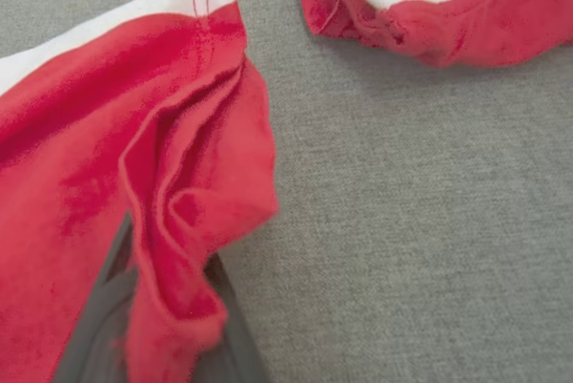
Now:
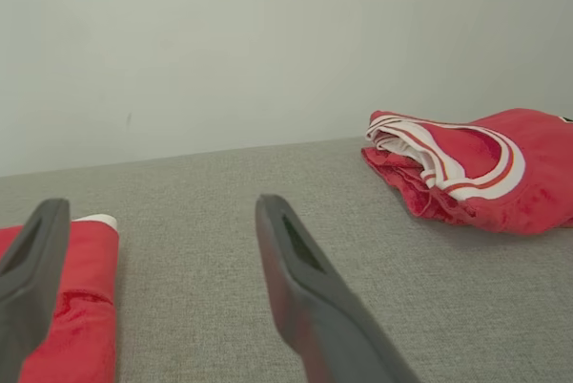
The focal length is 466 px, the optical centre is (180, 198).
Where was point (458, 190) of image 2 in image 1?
out of view
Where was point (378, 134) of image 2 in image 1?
out of view
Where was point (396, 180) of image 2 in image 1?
out of view
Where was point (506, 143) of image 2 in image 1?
out of view
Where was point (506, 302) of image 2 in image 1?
[434, 204]
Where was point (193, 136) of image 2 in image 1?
out of view
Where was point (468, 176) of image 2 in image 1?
out of view
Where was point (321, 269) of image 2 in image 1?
on the gripper
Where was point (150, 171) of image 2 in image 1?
out of view
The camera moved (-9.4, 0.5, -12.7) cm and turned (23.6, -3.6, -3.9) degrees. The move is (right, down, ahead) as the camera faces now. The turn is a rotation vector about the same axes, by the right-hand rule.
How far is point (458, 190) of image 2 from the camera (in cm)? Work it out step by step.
Match in image 1: out of view, so can't triangulate
Estimated depth ≈ 27.0 cm
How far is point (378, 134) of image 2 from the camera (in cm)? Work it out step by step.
Match in image 1: out of view, so can't triangulate
Estimated depth ≈ 40.2 cm
